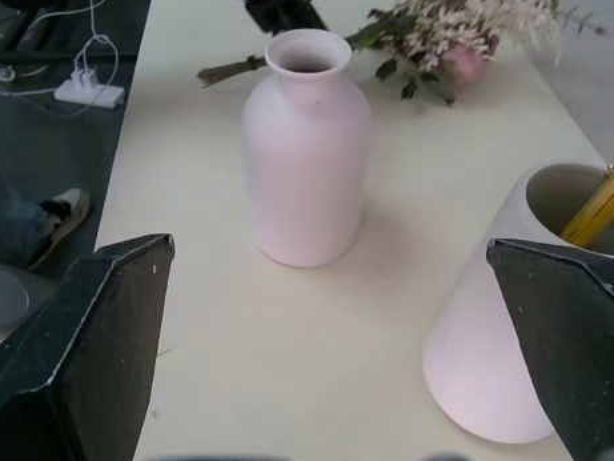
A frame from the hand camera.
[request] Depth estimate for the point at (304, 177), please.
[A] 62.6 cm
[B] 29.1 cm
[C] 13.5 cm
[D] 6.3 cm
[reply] B
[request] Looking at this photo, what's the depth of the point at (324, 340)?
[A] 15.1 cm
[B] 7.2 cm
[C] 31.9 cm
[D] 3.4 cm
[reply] C
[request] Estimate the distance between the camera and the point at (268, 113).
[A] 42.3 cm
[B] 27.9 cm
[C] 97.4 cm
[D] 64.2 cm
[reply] B
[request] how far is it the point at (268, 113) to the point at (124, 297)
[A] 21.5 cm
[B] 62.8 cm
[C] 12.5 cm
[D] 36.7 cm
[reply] A
